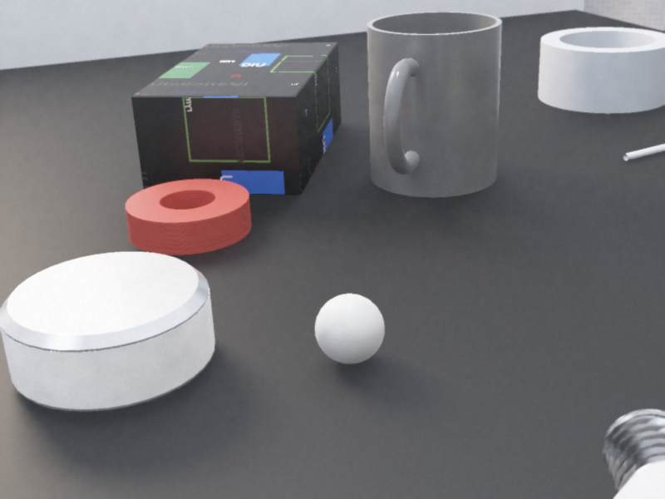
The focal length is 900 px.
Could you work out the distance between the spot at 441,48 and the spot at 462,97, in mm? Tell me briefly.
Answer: That's roughly 32 mm.
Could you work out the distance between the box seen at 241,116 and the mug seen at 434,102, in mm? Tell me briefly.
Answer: That's roughly 118 mm.
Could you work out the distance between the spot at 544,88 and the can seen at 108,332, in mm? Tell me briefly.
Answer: That's roughly 509 mm.
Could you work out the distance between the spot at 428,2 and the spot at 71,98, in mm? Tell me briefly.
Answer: That's roughly 472 mm.
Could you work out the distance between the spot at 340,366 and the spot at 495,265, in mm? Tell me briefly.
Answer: That's roughly 123 mm.
